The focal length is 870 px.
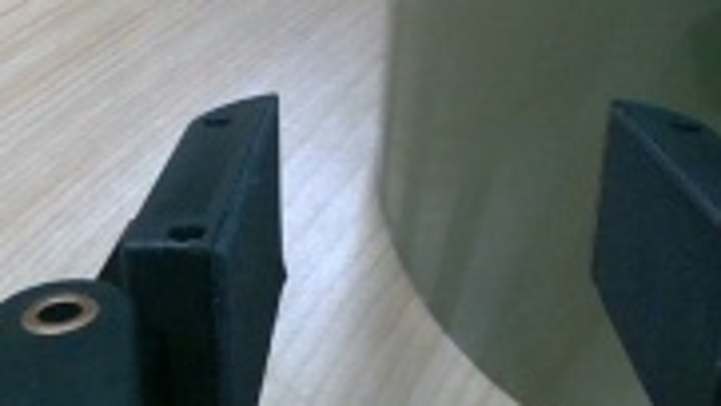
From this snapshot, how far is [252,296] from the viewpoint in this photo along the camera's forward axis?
0.287 feet

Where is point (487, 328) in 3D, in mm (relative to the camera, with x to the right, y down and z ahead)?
(27, 26, 183)

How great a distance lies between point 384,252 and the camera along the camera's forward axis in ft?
0.691

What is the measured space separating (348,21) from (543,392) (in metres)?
0.126

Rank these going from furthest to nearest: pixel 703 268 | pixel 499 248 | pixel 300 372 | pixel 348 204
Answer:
pixel 348 204 > pixel 300 372 > pixel 499 248 > pixel 703 268

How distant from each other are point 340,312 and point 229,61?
8.4cm

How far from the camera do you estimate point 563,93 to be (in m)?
0.118

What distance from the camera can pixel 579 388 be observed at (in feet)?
0.577

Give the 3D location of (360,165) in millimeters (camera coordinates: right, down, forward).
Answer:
(0, -10, 225)

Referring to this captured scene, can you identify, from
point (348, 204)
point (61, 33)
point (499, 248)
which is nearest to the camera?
point (499, 248)

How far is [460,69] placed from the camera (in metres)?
0.147

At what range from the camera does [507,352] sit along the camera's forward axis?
0.602 feet

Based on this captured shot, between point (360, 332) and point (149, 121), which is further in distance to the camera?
point (149, 121)

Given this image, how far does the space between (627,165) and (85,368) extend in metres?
0.062

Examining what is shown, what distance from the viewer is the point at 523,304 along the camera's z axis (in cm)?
17.0

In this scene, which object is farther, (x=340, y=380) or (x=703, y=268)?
(x=340, y=380)

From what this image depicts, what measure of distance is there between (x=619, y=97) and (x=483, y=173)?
5.0cm

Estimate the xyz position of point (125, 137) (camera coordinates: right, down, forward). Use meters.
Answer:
(-0.060, -0.017, 0.221)

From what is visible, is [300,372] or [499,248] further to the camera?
[300,372]

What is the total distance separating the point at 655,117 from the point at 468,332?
3.97 inches

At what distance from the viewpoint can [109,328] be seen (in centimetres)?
6.9

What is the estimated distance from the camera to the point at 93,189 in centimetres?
21.1

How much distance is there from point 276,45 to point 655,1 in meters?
0.161
